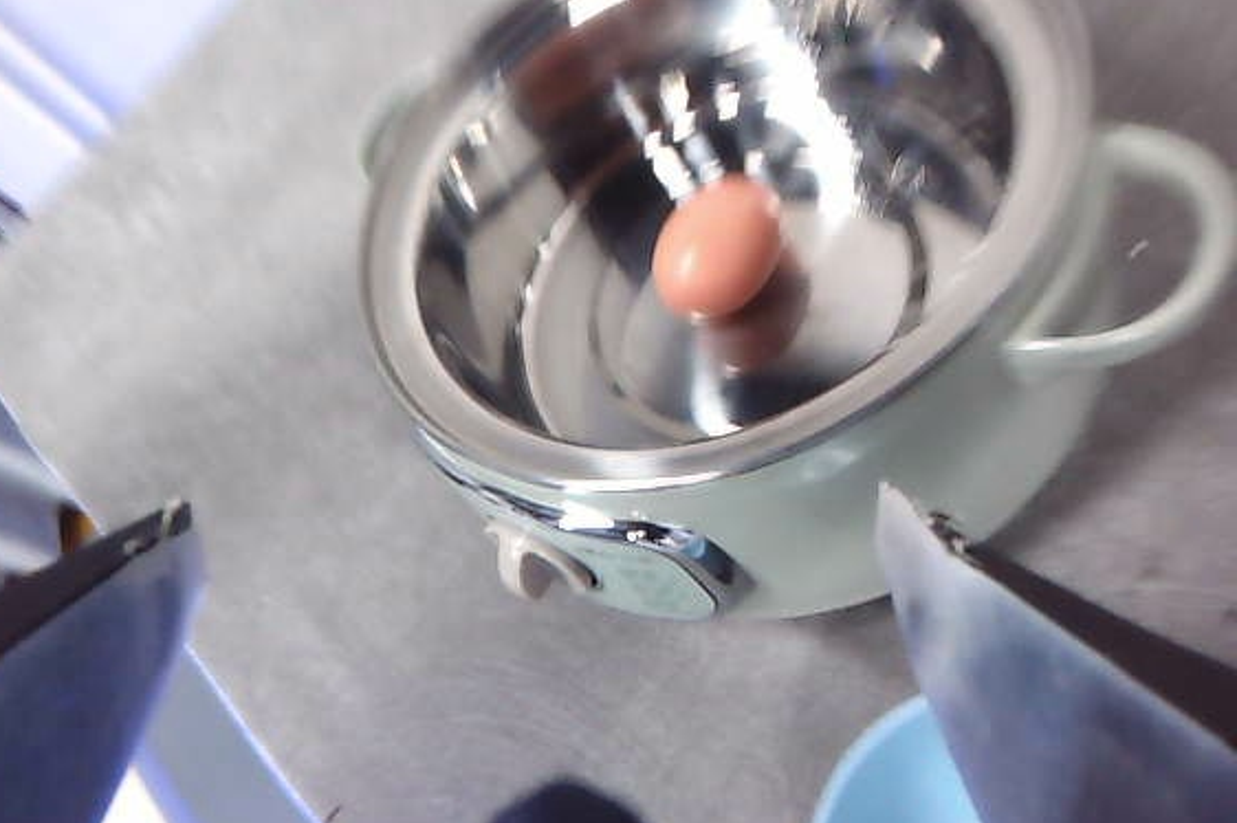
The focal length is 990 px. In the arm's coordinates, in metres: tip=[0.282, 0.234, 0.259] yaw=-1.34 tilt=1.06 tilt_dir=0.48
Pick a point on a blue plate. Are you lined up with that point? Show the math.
Blue plate: at (896, 808)
Where the gripper would land if lowered straight down: (819, 815)
Offset right in the picture ≈ 0.020 m
Offset up in the picture ≈ 0.005 m
Picture right, in the arm's axes = (cos(yaw), sin(yaw)) = (cos(-1.34), sin(-1.34)) = (0.229, -0.973)
Picture up, in the arm's axes = (-sin(yaw), cos(yaw)) = (0.973, 0.229)
Move = offset right × picture right + offset up × picture up = 0.020 × (0.229, -0.973) + 0.005 × (0.973, 0.229) = (0.009, -0.018) m
Target = tip + move = (0.282, 0.234) + (0.009, -0.018) = (0.291, 0.216) m
Length of the move = √(0.009² + (-0.018)²) = 0.02012 m
Lined up (within 0.02 m)? 0.02012 ≥ 0.02, so no
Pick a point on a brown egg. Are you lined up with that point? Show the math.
Brown egg: at (720, 240)
Where the gripper would land if lowered straight down: (819, 815)
Offset right in the picture ≈ 0.001 m
Offset up in the picture ≈ 0.180 m
Picture right, in the arm's axes = (cos(yaw), sin(yaw)) = (cos(-1.34), sin(-1.34)) = (0.229, -0.973)
Picture up, in the arm's axes = (-sin(yaw), cos(yaw)) = (0.973, 0.229)
Move = offset right × picture right + offset up × picture up = 0.001 × (0.229, -0.973) + 0.180 × (0.973, 0.229) = (0.175, 0.040) m
Target = tip + move = (0.282, 0.234) + (0.175, 0.040) = (0.457, 0.274) m
Length of the move = √(0.175² + 0.040²) = 0.180 m
Lined up (within 0.02 m)? 0.180 ≥ 0.02, so no
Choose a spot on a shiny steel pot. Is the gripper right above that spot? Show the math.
Shiny steel pot: at (848, 42)
Where the gripper would land if lowered straight down: (819, 815)
Offset right in the picture ≈ 0.059 m
Offset up in the picture ≈ 0.241 m
Picture right, in the arm's axes = (cos(yaw), sin(yaw)) = (cos(-1.34), sin(-1.34)) = (0.229, -0.973)
Picture up, in the arm's axes = (-sin(yaw), cos(yaw)) = (0.973, 0.229)
Move = offset right × picture right + offset up × picture up = 0.059 × (0.229, -0.973) + 0.241 × (0.973, 0.229) = (0.248, -0.002) m
Target = tip + move = (0.282, 0.234) + (0.248, -0.002) = (0.530, 0.232) m
Length of the move = √(0.248² + (-0.002)²) = 0.248 m
Lined up (within 0.02 m)? 0.248 ≥ 0.02, so no
